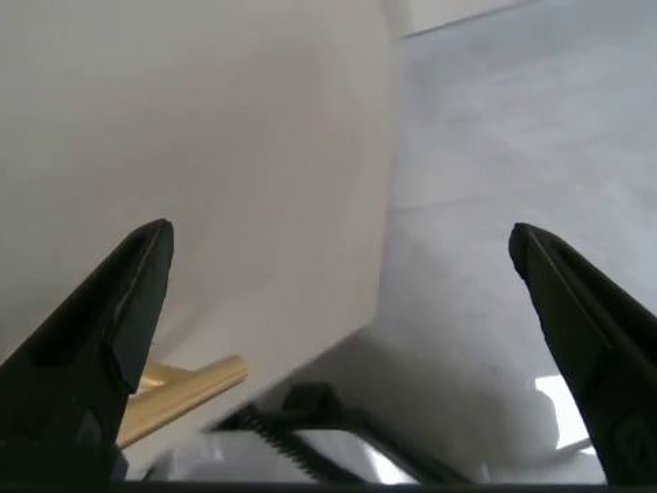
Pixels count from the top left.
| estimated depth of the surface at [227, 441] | 0.570 meters |
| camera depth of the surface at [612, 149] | 0.624 meters |
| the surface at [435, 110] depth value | 0.684 meters |
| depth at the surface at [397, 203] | 0.709 meters |
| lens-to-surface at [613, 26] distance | 0.614 meters |
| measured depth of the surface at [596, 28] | 0.619 meters |
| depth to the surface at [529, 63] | 0.647 meters |
